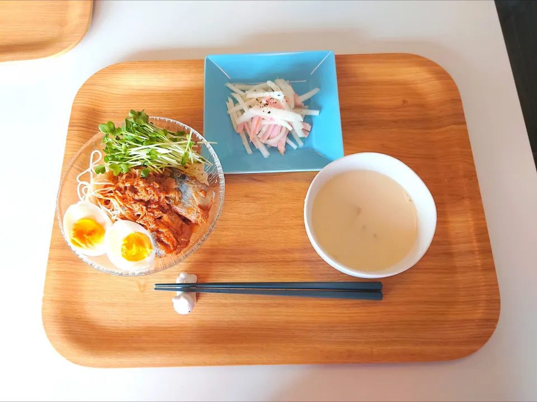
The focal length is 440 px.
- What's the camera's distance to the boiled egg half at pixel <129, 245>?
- 40.2 cm
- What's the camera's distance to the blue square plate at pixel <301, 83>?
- 51.7 cm
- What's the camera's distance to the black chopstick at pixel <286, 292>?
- 42.9 cm
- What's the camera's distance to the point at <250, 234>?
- 45.5 cm
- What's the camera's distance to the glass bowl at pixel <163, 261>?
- 42.2 cm
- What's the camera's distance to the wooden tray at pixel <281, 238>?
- 45.3 cm
